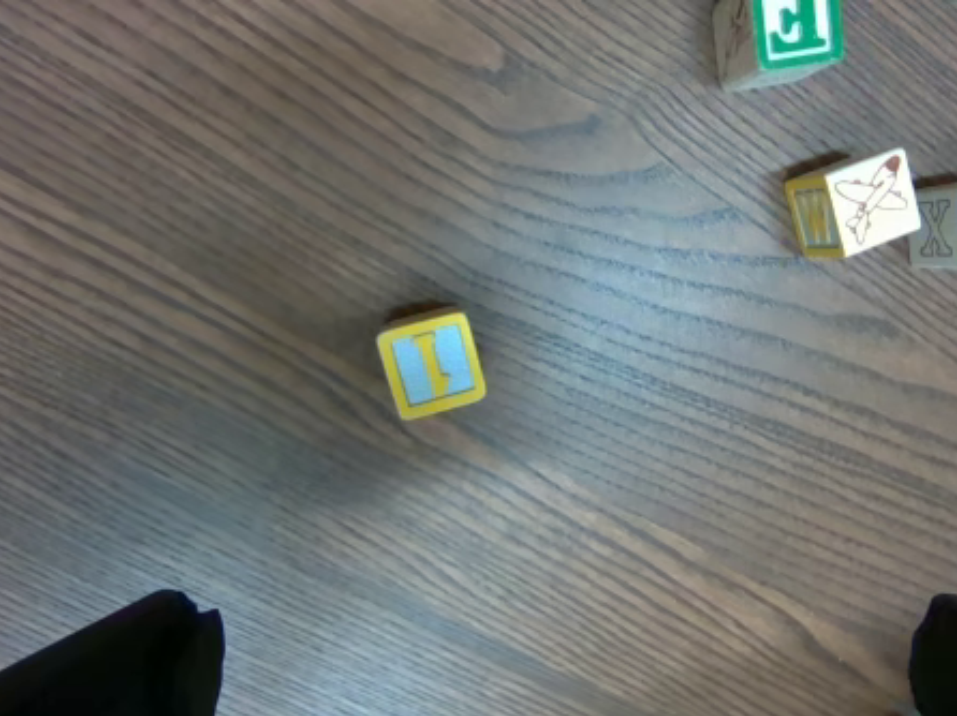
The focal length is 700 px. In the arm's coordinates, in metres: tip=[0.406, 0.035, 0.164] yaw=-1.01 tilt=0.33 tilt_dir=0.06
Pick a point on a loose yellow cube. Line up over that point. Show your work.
Loose yellow cube: pixel (434, 363)
Going straight down, the gripper lands at: (465, 403)
Gap right in the picture: about -0.012 m
Gap up in the picture: about 0.019 m
Picture right, in the arm's axes = (cos(yaw), sin(yaw)) = (cos(-1.01), sin(-1.01)) = (0.532, -0.847)
Picture up, in the arm's axes = (-sin(yaw), cos(yaw)) = (0.847, 0.532)
Move = gap right * picture right + gap up * picture up = -0.012 * (0.532, -0.847) + 0.019 * (0.847, 0.532) = (0.010, 0.020) m
New position = tip + move = (0.406, 0.035) + (0.010, 0.020) = (0.416, 0.055) m
Distance to move = sqrt(0.010^2 + 0.020^2) = 0.022 m
Lined up before the move (within 0.02 m)? 0.022 >= 0.02, so no
